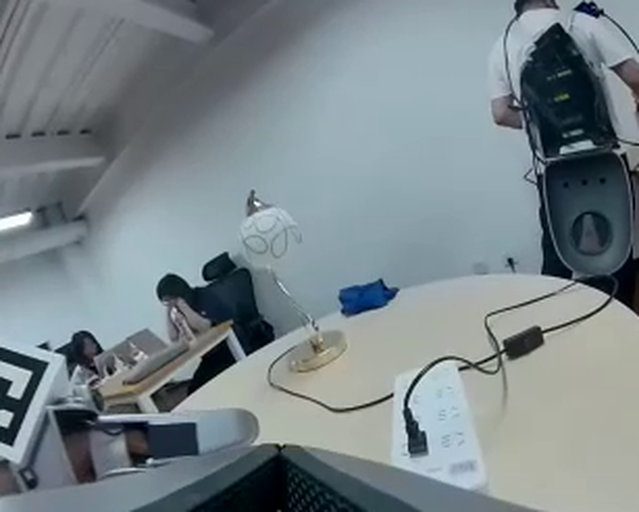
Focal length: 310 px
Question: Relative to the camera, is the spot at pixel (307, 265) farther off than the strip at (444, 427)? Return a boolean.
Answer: true

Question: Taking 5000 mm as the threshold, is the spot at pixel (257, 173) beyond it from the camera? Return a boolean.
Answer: false

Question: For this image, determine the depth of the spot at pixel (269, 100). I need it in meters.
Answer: 1.899 m

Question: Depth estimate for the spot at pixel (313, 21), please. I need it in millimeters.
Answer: 1704 mm

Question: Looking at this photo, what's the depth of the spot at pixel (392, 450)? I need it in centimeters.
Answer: 28.7 cm

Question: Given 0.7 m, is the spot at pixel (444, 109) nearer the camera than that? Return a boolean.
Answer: false

